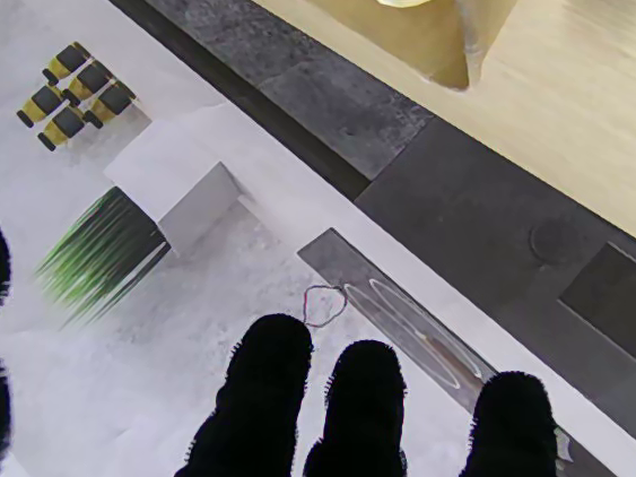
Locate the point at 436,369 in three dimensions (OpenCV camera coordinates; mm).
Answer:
(84, 94, 451)

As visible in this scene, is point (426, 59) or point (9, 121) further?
point (9, 121)

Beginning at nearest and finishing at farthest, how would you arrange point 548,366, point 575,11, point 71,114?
point 575,11, point 548,366, point 71,114

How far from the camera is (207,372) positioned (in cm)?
48.1

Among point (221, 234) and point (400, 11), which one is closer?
point (400, 11)

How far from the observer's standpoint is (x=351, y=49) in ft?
1.31

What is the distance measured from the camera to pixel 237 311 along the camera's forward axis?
49.2 cm

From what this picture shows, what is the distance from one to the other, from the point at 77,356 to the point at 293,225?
21.4 cm

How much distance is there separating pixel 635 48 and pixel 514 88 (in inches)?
3.68

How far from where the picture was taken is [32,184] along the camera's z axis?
1.878 ft

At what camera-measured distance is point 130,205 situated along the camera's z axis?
0.54 m

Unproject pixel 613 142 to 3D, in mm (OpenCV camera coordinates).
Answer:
(130, -42, 283)

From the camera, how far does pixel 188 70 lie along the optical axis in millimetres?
571

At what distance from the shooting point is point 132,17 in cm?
60.4

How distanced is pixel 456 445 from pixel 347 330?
0.363 feet

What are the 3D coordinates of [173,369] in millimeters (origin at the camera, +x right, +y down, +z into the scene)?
(-117, 105, 488)

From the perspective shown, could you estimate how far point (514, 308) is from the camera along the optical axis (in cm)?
45.3

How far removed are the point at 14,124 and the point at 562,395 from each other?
0.54 m

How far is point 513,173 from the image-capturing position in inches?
18.33

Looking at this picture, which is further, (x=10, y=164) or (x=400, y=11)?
(x=10, y=164)

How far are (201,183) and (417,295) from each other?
207 millimetres

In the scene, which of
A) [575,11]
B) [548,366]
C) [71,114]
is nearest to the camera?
[575,11]

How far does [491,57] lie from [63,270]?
411 mm
